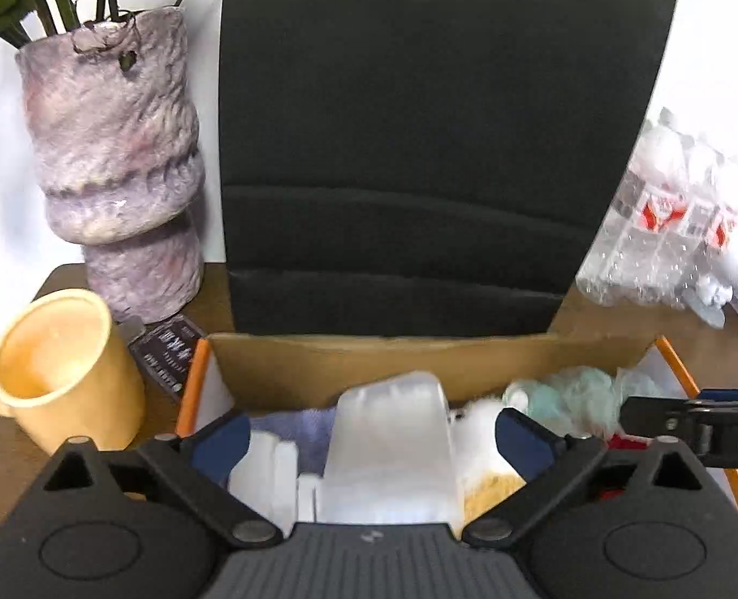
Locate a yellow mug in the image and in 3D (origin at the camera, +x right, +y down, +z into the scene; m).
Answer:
(54, 376), at (-0.227, 0.053, 0.222)

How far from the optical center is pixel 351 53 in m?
0.18

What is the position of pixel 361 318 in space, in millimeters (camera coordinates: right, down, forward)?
(-5, 14, 298)

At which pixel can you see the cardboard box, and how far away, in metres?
(378, 363), 0.234 metres

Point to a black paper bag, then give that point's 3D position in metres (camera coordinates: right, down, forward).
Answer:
[432, 139], at (0.035, -0.090, 0.213)

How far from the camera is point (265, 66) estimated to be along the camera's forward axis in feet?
0.60

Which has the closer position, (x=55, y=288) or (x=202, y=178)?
(x=202, y=178)

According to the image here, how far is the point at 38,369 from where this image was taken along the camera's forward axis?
209mm

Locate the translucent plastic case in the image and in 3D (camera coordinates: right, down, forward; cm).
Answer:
(391, 462), at (1.0, 7.3, 17.1)

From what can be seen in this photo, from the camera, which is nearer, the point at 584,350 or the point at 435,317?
the point at 584,350

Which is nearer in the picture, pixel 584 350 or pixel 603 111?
pixel 603 111

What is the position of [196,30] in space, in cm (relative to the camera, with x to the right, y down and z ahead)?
(-13.3, -20.9, 24.0)

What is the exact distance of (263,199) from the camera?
235 millimetres

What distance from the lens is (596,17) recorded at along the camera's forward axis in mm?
154

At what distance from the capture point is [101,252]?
0.25 metres

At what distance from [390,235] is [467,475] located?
0.499 feet

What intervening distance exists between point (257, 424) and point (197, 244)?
0.17 metres

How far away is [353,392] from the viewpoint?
22.9 cm

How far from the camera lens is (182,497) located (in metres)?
0.07

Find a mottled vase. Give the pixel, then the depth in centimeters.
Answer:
[113, 165], 19.9 centimeters

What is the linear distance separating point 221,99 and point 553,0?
18.7 centimetres

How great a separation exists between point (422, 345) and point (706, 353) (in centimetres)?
39.4
